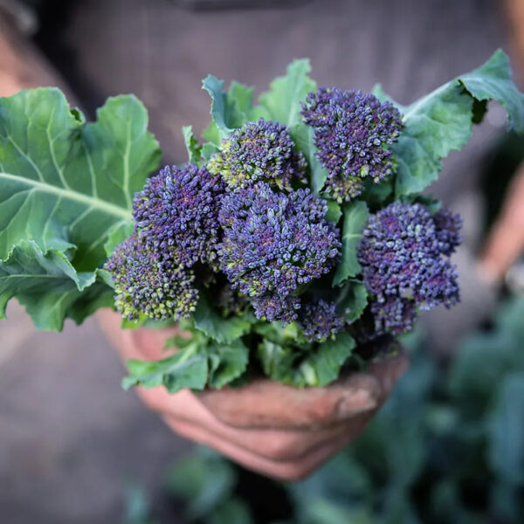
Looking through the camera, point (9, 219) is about 48.8 centimeters away.
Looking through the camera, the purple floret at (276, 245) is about 41.5 centimeters away.
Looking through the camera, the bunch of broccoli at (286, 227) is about 41.8 centimeters away.
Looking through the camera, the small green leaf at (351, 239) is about 46.4 centimeters away.
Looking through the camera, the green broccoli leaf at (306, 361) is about 52.2 centimeters away.
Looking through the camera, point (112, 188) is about 52.3 centimeters away.
